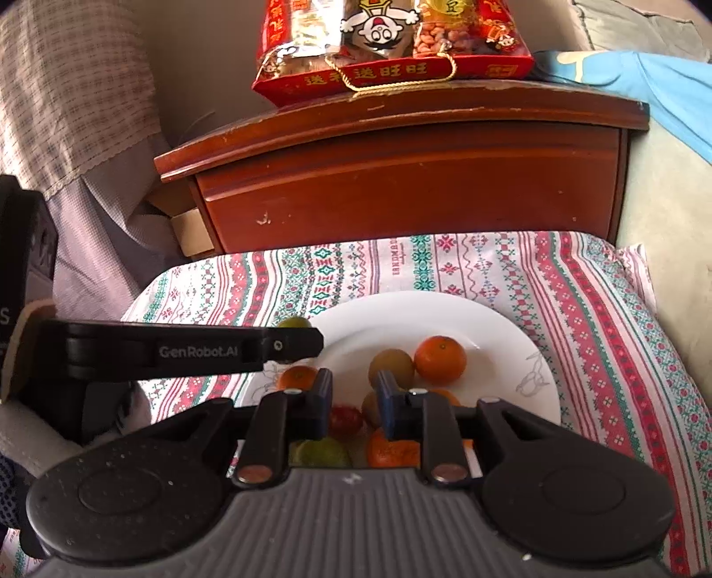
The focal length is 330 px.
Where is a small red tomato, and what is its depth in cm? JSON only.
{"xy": [345, 419], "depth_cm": 18.1}
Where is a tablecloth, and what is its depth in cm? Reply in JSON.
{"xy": [592, 311], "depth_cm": 22.2}
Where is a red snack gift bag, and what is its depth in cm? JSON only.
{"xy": [392, 48], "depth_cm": 35.0}
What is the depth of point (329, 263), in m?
0.326
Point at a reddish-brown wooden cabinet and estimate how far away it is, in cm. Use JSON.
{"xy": [413, 177], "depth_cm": 27.5}
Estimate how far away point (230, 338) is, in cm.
11.8
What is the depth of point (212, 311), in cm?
33.4
